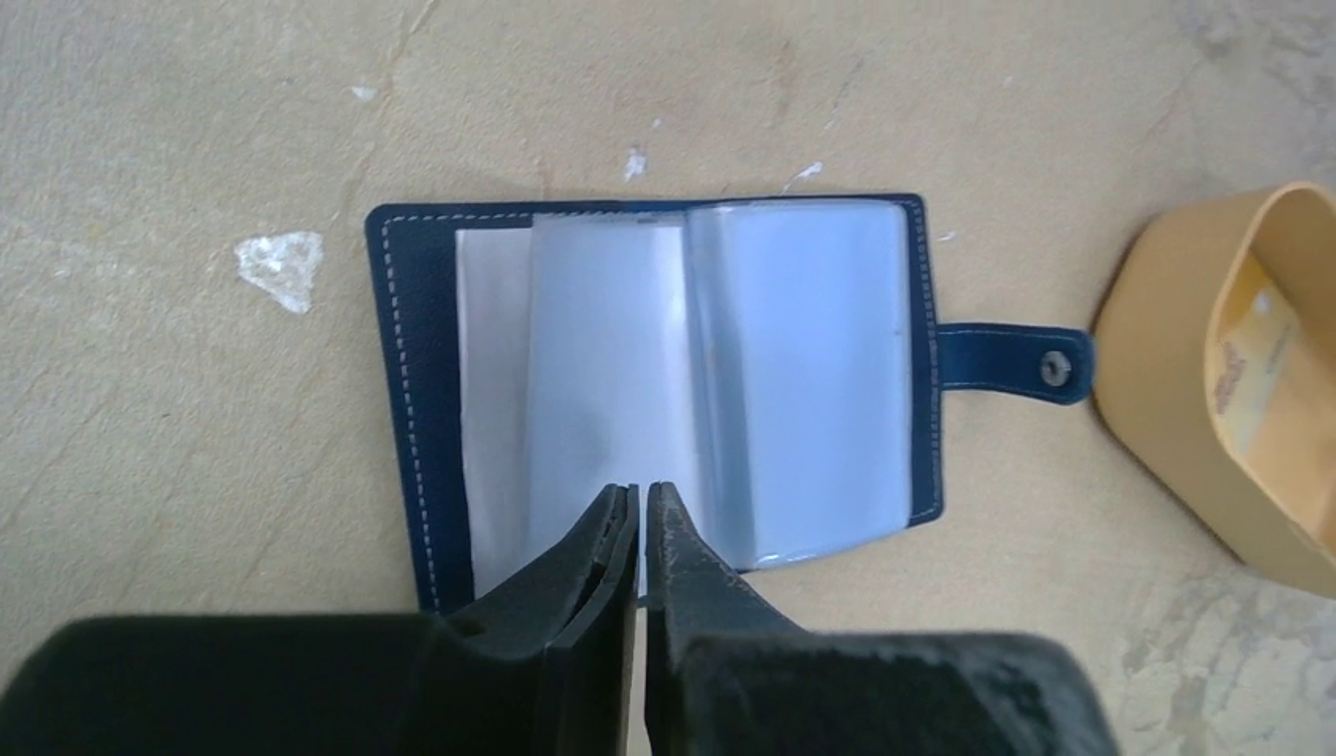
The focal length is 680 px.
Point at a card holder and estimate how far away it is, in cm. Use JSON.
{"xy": [698, 345], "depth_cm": 17.6}
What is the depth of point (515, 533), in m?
0.158
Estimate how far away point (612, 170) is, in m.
0.171
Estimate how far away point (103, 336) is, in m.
0.131
